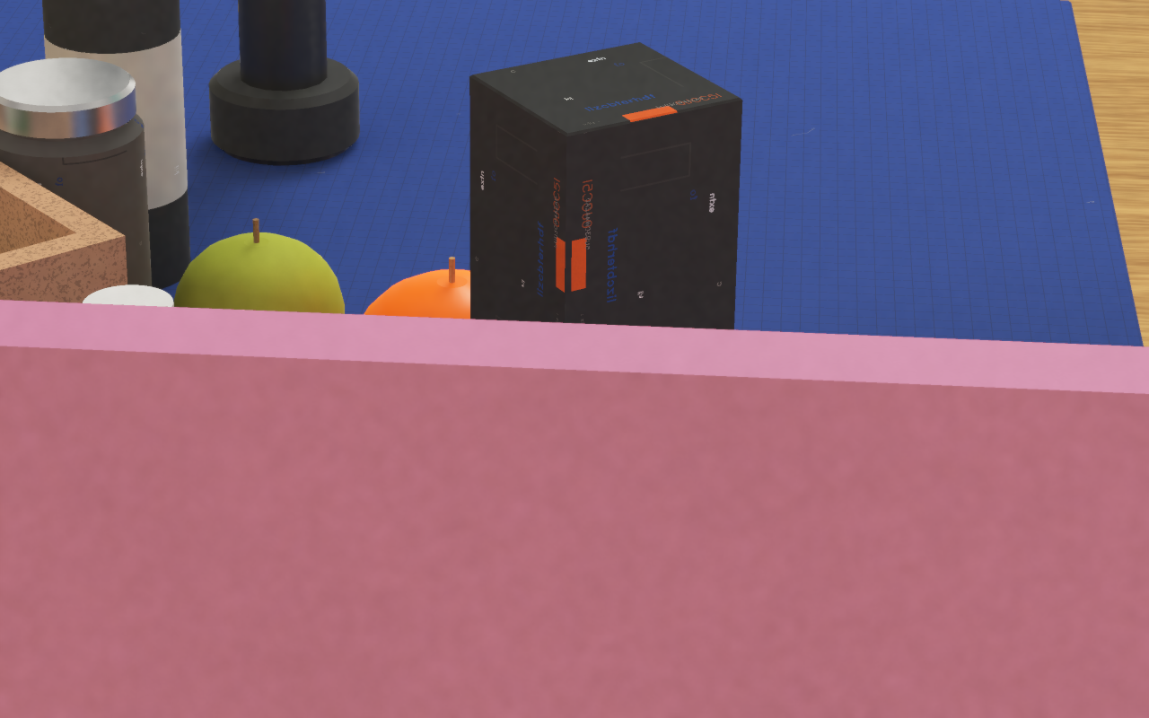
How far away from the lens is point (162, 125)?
1.411 meters

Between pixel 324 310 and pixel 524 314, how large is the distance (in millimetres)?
201

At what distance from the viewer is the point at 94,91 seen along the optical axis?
49.76 inches

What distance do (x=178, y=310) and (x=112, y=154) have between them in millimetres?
682

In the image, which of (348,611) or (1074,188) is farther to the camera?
(1074,188)

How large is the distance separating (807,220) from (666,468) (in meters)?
0.951

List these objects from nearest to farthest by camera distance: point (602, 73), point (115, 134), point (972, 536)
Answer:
1. point (972, 536)
2. point (602, 73)
3. point (115, 134)

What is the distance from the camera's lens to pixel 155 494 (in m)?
0.590

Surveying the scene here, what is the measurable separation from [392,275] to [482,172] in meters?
0.324

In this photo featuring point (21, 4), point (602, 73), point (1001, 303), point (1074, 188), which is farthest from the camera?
point (21, 4)

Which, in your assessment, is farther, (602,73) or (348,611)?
(602,73)

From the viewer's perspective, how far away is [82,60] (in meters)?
1.296

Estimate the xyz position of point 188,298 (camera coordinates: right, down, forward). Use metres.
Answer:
(-0.159, -0.025, 1.314)

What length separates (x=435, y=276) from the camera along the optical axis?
49.80 inches

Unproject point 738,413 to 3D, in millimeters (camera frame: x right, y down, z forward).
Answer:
(30, 10, 574)

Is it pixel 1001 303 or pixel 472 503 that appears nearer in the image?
pixel 472 503

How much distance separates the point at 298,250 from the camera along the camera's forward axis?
132.3 centimetres

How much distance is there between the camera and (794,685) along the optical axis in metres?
0.597

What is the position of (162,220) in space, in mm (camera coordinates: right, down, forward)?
(-185, -62, 1428)

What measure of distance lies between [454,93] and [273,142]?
13.8cm

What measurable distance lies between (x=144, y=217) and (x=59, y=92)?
6.5 centimetres

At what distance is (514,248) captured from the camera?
113.0 centimetres

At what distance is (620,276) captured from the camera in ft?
3.658
